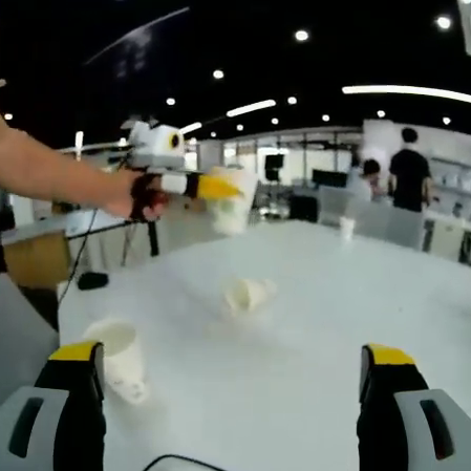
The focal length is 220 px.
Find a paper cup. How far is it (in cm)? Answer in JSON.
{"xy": [230, 213], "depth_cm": 27.4}
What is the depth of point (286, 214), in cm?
497.8
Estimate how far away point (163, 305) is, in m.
0.464
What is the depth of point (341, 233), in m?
0.925
